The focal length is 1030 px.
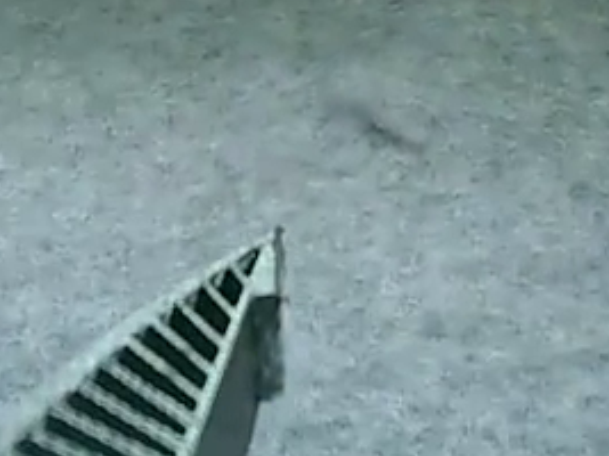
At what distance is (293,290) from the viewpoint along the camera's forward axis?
0.296 m

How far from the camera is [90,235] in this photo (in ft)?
1.042

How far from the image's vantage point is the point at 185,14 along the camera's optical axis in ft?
1.247

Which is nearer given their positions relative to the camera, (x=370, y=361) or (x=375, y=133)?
(x=370, y=361)

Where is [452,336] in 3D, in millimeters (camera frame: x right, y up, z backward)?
(40, -29, -281)

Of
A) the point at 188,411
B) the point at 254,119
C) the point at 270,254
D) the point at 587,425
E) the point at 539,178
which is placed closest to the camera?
the point at 188,411

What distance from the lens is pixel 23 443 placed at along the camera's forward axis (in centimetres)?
9.8

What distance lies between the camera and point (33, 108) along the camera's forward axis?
1.170 feet

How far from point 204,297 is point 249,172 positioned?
205 millimetres

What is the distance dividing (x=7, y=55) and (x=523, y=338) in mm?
215

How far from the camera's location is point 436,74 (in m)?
0.345

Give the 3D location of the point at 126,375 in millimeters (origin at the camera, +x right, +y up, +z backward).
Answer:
(-18, -15, -108)

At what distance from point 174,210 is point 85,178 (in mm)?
35

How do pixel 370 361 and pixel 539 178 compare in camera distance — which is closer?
pixel 370 361

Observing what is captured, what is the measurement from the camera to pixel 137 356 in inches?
4.37

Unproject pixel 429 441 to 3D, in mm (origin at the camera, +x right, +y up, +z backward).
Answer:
(31, -52, -263)

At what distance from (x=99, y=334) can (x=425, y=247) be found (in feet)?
0.314

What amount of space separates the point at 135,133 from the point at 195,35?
2.01 inches

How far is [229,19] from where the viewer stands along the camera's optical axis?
375mm

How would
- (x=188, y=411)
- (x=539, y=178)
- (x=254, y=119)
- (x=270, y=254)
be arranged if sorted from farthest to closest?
(x=254, y=119) → (x=539, y=178) → (x=270, y=254) → (x=188, y=411)

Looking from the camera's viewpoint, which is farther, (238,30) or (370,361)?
(238,30)

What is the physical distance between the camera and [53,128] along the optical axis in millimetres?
349

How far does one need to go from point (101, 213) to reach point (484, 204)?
118 mm
